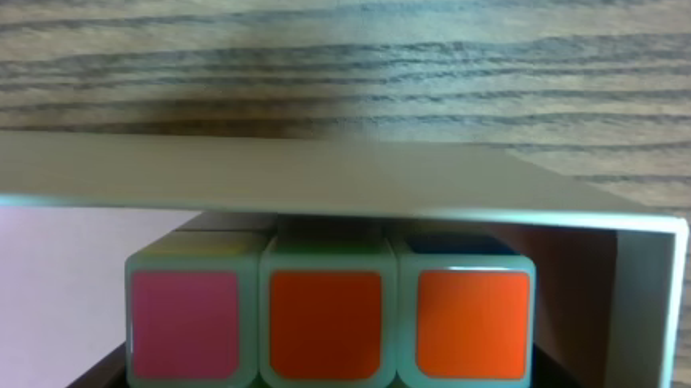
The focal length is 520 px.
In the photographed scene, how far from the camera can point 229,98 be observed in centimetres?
15.6

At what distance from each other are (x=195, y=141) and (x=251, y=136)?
0.019 m

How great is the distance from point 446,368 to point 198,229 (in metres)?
0.046

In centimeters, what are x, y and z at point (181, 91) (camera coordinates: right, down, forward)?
(-5.0, -3.1, 15.5)

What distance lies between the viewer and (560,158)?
0.164 m

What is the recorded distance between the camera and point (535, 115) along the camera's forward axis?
161 mm

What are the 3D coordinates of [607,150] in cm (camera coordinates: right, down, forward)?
(8.2, -1.4, 16.4)

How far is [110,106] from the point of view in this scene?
155mm

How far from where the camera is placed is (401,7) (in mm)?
153

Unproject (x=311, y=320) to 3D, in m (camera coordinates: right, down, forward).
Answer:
(-0.004, 0.017, 0.069)

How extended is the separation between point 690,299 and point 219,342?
167 mm

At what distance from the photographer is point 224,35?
6.00 inches

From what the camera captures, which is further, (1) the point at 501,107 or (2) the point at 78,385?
(1) the point at 501,107

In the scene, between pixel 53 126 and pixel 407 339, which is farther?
pixel 53 126

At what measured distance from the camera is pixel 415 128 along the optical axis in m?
0.161

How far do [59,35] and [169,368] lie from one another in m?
0.125

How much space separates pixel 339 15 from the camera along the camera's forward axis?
0.153 m

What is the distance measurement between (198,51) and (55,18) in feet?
0.146

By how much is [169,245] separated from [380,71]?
0.326 ft

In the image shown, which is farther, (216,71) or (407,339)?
(216,71)

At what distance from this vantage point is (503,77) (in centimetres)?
15.8
